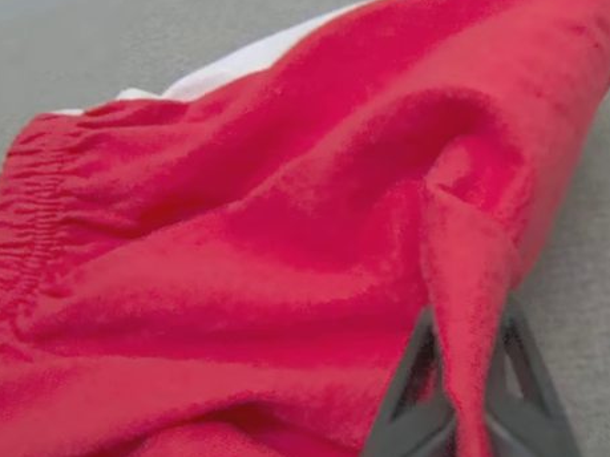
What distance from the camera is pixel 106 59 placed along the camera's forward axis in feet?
1.05

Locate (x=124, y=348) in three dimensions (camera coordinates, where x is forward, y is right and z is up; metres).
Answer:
(0.153, -0.038, -0.026)

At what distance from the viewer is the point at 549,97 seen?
0.11 metres

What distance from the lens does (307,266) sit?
13.8 cm

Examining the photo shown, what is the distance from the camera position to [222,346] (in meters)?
0.14

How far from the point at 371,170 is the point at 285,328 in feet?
0.12

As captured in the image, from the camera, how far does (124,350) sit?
0.501 feet

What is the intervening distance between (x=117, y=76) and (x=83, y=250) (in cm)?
15.3

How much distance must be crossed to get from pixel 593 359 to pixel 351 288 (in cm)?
5.0

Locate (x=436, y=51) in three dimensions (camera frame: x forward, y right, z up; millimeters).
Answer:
(129, 26, 35)

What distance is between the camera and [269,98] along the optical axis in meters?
0.15

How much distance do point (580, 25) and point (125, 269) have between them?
107 millimetres

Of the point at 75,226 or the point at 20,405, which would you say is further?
the point at 75,226

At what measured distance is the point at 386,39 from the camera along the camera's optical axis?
0.452 ft

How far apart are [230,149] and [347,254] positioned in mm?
40

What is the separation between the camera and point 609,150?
15.1cm

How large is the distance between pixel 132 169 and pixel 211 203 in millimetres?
20

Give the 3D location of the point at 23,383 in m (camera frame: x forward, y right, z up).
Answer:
(0.145, -0.055, -0.031)

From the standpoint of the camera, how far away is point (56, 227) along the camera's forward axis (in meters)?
0.17
